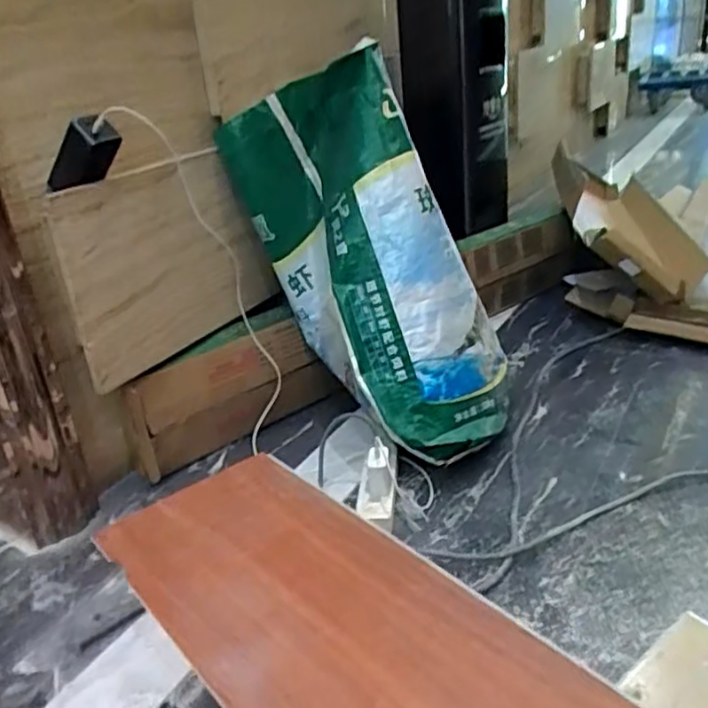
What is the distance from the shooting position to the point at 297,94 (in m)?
1.059

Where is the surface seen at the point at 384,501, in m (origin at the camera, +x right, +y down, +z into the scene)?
(0.044, 0.214, 1.005)

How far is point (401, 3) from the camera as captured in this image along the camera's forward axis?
51.24 inches

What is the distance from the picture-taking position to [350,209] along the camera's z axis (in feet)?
3.466

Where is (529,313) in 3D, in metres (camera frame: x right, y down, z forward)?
(0.397, -0.092, 1.572)

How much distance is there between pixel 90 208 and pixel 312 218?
0.374 metres

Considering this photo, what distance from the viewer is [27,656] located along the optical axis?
2.771 ft

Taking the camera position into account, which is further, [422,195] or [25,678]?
[422,195]

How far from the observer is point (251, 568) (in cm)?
55.4

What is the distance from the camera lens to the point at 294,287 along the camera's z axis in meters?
1.193

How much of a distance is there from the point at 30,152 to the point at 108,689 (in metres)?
0.683

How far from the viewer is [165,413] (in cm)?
112.2

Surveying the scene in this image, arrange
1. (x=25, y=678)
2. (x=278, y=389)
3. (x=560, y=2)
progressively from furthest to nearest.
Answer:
1. (x=560, y=2)
2. (x=278, y=389)
3. (x=25, y=678)

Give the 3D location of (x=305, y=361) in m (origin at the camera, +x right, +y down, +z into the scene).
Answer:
(-0.088, 0.014, 1.267)

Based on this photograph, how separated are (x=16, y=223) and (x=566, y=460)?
2.878ft

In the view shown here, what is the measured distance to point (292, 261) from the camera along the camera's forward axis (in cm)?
117.9

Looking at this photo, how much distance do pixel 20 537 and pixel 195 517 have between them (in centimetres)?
56.7

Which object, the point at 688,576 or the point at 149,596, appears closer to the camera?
the point at 149,596

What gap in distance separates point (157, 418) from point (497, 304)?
0.849 m

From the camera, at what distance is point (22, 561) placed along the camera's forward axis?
1016mm

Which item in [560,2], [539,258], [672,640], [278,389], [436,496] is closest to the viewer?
[672,640]

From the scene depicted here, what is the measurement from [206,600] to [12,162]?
0.705m

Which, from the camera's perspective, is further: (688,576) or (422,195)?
(422,195)
